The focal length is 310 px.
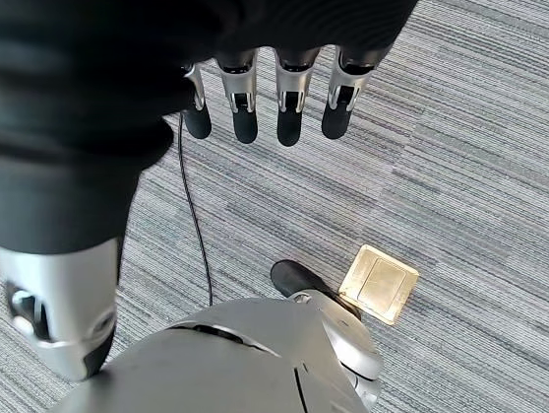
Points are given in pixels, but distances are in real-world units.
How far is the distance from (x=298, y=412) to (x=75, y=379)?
2.76 inches

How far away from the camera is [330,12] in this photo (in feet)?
0.234

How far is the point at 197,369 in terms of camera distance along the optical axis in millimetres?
104

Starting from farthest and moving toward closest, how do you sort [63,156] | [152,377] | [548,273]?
1. [548,273]
2. [152,377]
3. [63,156]

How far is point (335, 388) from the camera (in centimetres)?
14.3

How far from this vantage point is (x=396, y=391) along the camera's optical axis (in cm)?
53.9

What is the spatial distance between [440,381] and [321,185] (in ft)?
1.305

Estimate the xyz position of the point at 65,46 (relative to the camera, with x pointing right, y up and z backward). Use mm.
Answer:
(-28, 21, -42)

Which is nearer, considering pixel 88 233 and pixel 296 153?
pixel 88 233

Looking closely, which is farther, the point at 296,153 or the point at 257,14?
the point at 296,153

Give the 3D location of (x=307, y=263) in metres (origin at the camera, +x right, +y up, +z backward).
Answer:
(0.061, -0.105, -0.569)

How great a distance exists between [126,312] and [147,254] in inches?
4.72

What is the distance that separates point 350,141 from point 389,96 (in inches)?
4.21

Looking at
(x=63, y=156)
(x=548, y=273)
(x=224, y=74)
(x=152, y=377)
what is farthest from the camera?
(x=548, y=273)

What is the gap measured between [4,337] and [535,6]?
3.981ft

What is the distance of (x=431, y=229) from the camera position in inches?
22.00

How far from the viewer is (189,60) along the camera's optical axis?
0.061 meters

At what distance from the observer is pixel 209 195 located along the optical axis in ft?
1.988

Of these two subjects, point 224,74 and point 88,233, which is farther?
point 224,74

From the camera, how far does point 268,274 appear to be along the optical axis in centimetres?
57.7

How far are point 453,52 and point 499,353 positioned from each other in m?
0.533

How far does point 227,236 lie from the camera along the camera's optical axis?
1.942ft

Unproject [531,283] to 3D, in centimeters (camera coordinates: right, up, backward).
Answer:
(43.6, -13.1, -53.4)
